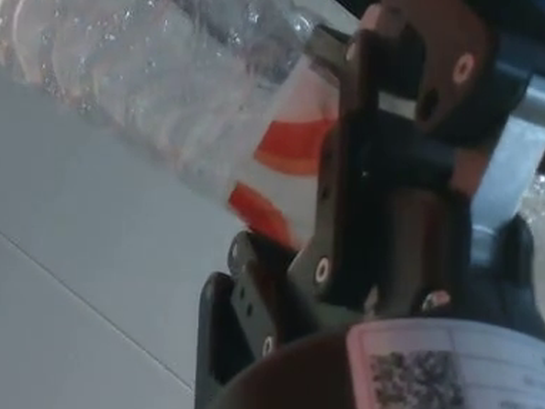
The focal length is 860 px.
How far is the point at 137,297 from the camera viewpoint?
126.0cm

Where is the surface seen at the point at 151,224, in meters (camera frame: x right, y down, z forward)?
(-0.176, 0.029, 1.257)

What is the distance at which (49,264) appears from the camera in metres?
1.25

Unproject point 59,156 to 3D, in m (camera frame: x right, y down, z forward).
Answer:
(-0.308, -0.070, 1.239)

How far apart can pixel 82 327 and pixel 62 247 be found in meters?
0.12

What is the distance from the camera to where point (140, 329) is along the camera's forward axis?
126.4cm

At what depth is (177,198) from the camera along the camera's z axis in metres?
1.26

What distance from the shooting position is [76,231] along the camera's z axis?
1.25 m

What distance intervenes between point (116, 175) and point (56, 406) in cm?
35.1

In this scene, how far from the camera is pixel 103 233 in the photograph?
125.0 centimetres

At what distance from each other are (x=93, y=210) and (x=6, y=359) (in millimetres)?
253

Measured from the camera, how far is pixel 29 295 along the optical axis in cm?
124.5

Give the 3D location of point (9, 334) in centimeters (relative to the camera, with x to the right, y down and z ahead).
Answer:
(-38.3, 18.9, 124.5)

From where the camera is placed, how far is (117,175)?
1.25 meters

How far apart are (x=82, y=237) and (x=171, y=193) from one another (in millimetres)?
146

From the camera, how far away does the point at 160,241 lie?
1.26 meters
